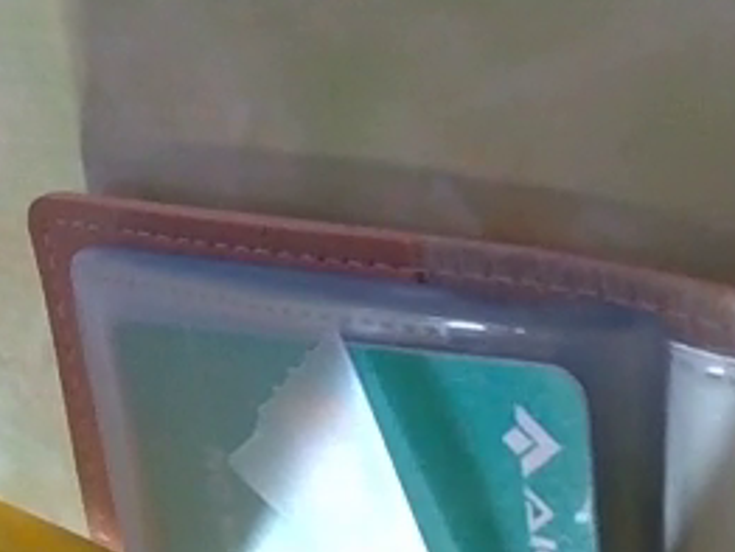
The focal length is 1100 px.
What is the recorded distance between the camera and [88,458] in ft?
0.47

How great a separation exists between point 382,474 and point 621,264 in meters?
0.03

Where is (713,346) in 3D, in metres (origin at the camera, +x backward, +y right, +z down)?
(-0.080, 0.026, 0.005)

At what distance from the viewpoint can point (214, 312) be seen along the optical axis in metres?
0.11

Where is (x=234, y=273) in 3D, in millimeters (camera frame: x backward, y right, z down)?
(-113, -13, 0)

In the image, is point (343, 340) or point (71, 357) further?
point (71, 357)

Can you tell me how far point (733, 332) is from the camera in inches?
3.09

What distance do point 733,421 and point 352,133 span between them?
4.4cm

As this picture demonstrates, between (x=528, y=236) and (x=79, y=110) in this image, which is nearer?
(x=528, y=236)

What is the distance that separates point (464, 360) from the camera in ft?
0.29

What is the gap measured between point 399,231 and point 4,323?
0.261 feet

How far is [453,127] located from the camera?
0.09 metres

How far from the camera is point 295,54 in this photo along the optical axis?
0.345 ft

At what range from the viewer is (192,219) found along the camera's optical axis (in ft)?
0.39

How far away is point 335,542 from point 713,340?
0.157 feet

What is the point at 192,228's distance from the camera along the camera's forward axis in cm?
12.0

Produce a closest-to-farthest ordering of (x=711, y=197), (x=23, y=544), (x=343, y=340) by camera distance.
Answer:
(x=711, y=197) → (x=343, y=340) → (x=23, y=544)

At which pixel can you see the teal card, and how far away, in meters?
(514, 491), 0.090 meters
